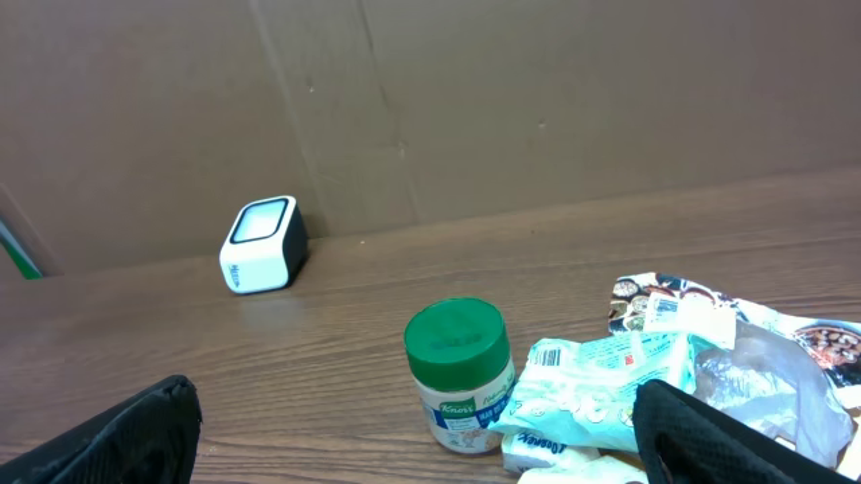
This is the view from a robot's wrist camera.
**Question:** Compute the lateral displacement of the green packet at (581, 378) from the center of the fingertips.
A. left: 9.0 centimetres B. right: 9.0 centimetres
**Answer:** B.

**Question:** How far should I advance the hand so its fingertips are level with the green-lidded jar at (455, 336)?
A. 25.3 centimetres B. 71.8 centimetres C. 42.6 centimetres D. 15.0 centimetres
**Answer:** D.

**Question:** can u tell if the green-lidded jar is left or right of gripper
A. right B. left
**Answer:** A.

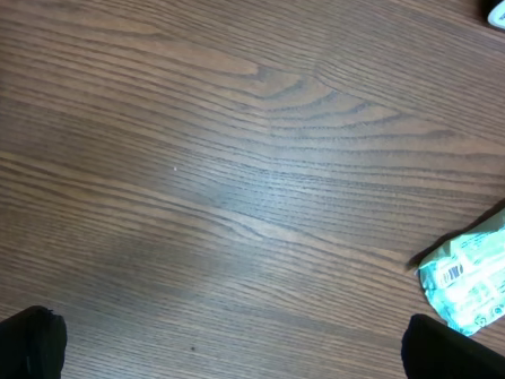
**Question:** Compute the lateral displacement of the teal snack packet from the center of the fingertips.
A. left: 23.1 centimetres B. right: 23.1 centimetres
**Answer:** B.

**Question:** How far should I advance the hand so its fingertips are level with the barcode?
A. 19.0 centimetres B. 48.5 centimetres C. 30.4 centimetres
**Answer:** A.

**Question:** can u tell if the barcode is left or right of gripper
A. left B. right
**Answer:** B.

